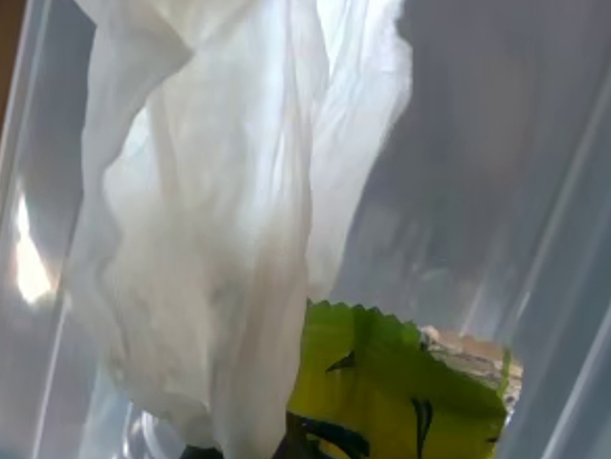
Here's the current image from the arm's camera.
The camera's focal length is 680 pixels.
The point at [578, 119] is at a depth of 0.208 metres.
In this image, the depth of the point at [470, 170] is roughly 0.216 metres.
The distance between the camera and the point at [484, 203] comes out to 0.217 metres.
In this image, the depth of the point at [541, 161] is roughly 0.212 metres.
From the lens, the point at [518, 57] is about 0.208 metres away.
